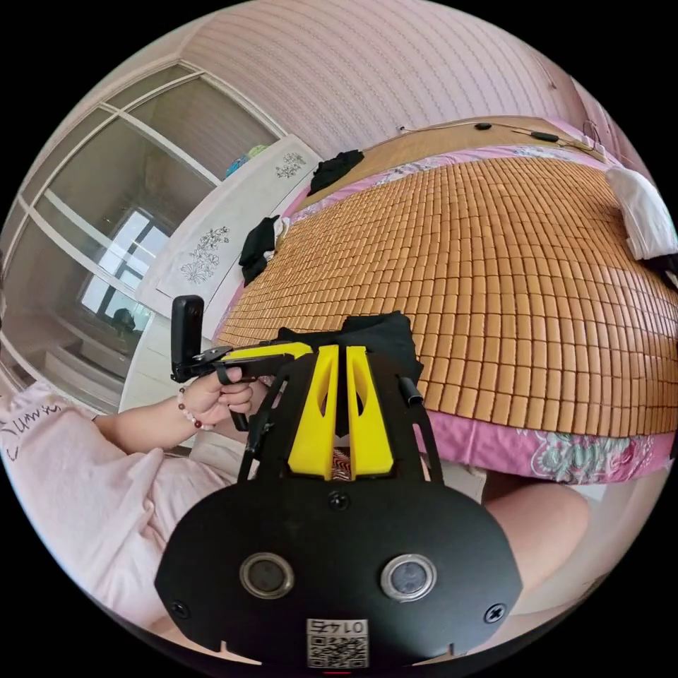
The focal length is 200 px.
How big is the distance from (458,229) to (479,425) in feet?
1.42

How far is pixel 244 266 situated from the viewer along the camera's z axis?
1.11 m

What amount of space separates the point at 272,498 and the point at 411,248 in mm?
534

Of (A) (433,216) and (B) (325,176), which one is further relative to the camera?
(B) (325,176)

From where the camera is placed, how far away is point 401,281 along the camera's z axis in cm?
41.9

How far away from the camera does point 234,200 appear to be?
3.729ft

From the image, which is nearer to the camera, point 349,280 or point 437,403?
point 437,403

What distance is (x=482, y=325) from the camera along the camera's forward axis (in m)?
0.28

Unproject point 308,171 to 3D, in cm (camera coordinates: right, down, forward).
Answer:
(-28.5, -169.3, 149.4)

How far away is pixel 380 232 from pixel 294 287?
0.36m

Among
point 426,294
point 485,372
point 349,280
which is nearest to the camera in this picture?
point 485,372

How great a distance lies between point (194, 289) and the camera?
1053 mm

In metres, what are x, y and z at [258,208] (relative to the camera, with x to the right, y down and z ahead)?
(-0.609, -1.062, 1.261)

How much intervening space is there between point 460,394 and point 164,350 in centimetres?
153.3

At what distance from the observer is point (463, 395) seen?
0.26m

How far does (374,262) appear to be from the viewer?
0.50 meters

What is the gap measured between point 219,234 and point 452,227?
139.2 centimetres

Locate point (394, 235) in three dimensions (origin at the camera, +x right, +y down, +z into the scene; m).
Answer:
(0.163, -0.316, 0.507)

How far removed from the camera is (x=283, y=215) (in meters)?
1.38

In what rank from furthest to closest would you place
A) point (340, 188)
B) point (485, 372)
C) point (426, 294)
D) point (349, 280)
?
point (340, 188)
point (349, 280)
point (426, 294)
point (485, 372)

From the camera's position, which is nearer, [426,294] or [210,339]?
[426,294]

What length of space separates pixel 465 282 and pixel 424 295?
0.09m

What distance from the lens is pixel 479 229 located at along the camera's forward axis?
0.35 meters
